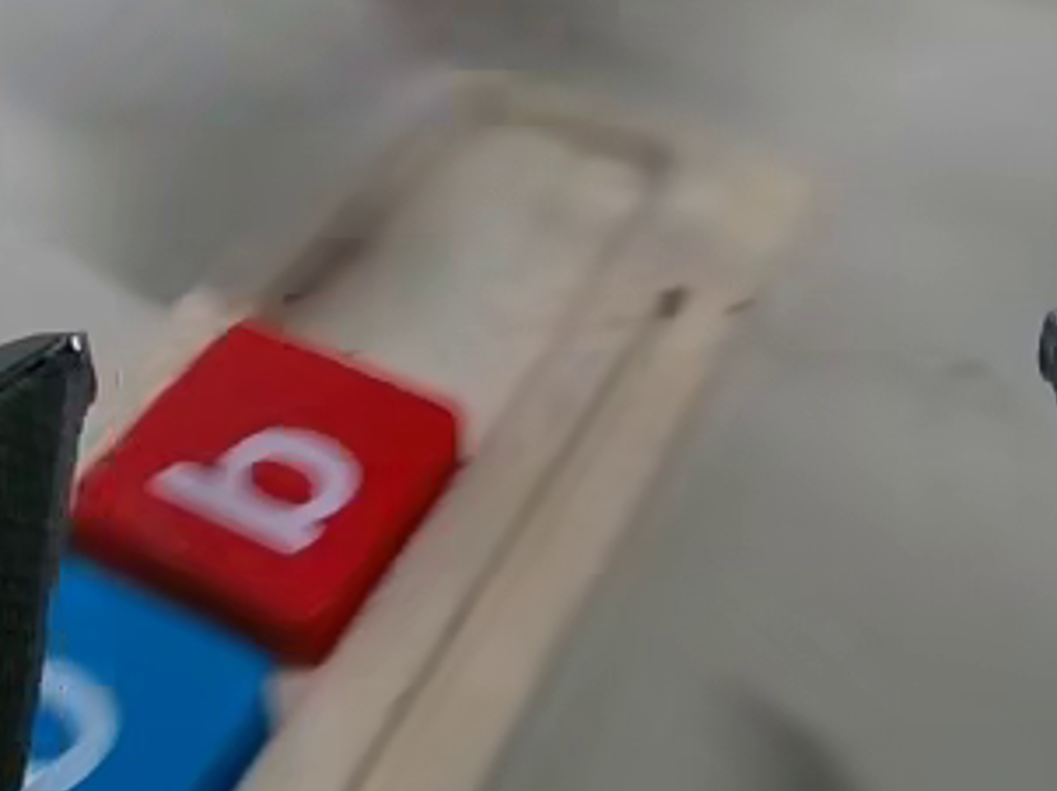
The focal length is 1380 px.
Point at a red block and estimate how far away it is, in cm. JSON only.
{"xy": [278, 477], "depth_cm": 14.0}
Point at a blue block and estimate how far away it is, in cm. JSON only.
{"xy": [152, 698], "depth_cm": 12.1}
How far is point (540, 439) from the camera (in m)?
0.150
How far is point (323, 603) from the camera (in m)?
0.129
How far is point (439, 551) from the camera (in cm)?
13.9
